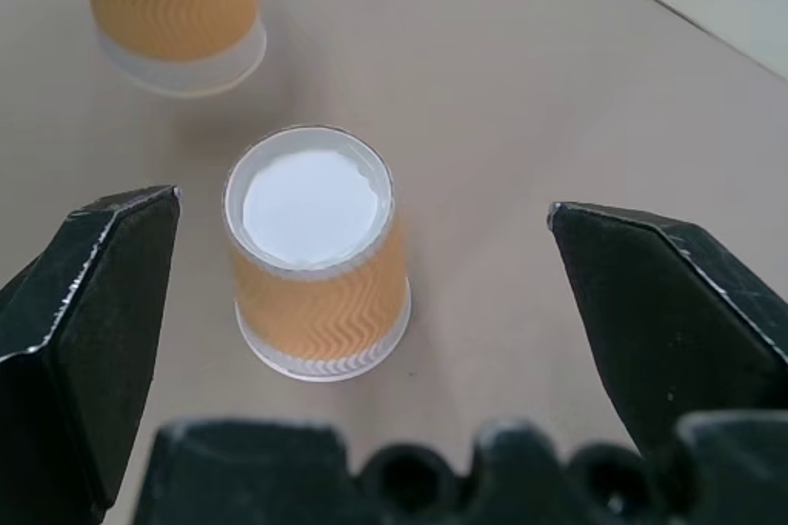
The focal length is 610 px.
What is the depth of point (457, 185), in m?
0.280
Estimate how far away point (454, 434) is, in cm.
22.2
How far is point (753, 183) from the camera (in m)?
0.275
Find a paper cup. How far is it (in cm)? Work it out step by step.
Pixel: (316, 233)
Edges: (233, 264), (401, 243)
Apparent size = sqrt((401 - 233)**2 + (264 - 243)**2) = 169 px
True size ~ 5.4 cm
Distance = focal length * true size / apparent size = 610 * 5.4 / 169 = 19.5 cm
